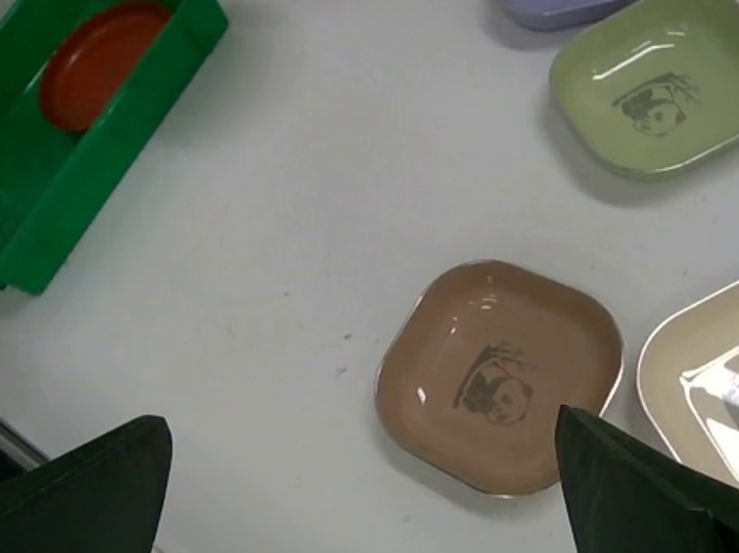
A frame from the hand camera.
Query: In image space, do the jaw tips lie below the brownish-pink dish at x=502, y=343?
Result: yes
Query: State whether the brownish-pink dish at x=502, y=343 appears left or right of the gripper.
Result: right
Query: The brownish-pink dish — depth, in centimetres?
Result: ~46 centimeters
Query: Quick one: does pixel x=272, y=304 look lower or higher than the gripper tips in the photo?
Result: higher
